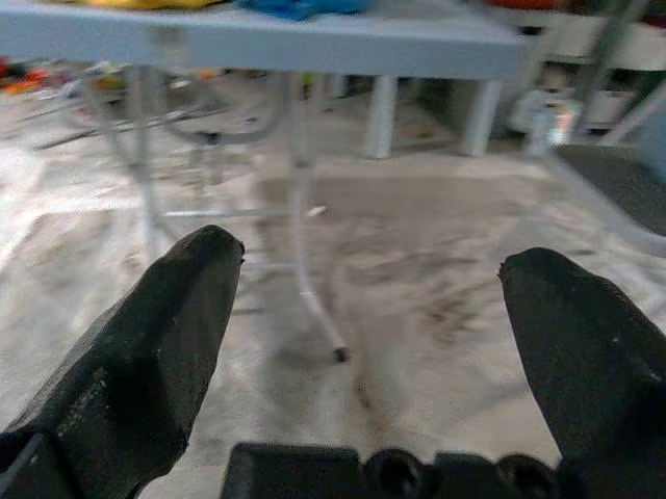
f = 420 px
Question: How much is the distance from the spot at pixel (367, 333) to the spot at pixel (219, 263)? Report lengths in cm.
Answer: approx 98.4 cm

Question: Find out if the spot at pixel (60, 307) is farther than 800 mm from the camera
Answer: Yes.

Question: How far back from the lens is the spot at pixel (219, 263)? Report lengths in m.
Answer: 0.086 m.

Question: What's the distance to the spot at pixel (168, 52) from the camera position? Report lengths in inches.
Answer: Somewhere near 15.7 in.

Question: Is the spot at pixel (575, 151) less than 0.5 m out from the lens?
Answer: No.

